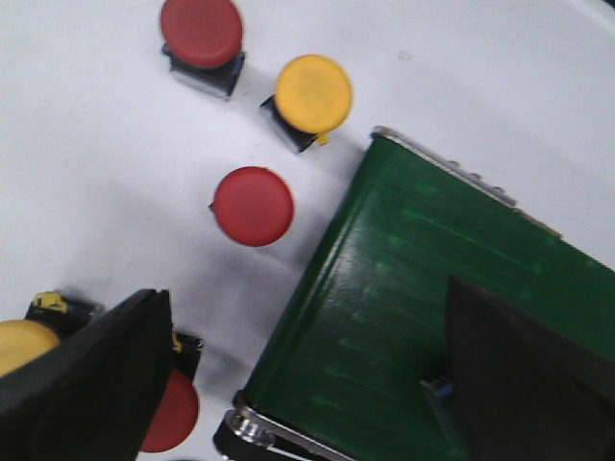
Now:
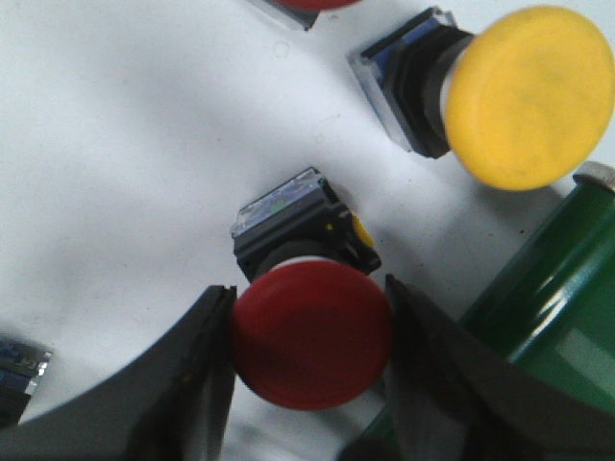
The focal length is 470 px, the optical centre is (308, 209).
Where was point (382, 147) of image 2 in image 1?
[289, 159]
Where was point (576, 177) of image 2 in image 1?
[368, 137]
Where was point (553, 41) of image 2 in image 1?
[312, 66]
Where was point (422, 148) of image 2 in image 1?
[296, 142]
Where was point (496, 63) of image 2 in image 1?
[289, 77]
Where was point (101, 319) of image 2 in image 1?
[132, 283]
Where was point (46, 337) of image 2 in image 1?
[99, 297]
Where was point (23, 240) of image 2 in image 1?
[86, 234]
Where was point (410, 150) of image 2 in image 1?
[296, 150]
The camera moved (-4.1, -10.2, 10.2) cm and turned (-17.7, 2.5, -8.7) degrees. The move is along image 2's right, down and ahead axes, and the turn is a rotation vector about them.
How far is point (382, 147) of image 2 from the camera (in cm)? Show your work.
Match in image 1: (289, 159)
Lens distortion: small
Without the rotation = (289, 159) rotated by (17.7, -2.5, 8.7) degrees = (286, -2)
Shift in y = -2 - 147 = -149 px
Pixels from centre = -2 - 209 = -211 px
Depth = (focal length · move down - pixels from centre · move ahead) / shift = (470 · (-10.2) - (-211) · 10.2) / (-149) = (-4794 - (-2152.2)) / (-149) = -2641.8 / (-149) = 17.7 cm
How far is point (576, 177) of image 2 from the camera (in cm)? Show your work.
Match in image 1: (368, 137)
Lens distortion: small
Without the rotation = (368, 137) rotated by (17.7, -2.5, 8.7) degrees = (375, -13)
Shift in x = 375 - 576 = -201 px
Pixels from centre = 375 - 308 = 67 px
Depth = (focal length · move right - pixels from centre · move ahead) / shift = (470 · (-4.1) - 67 · 10.2) / (-201) = (-1927 - 683.4) / (-201) = -2610.4 / (-201) = 13.0 cm
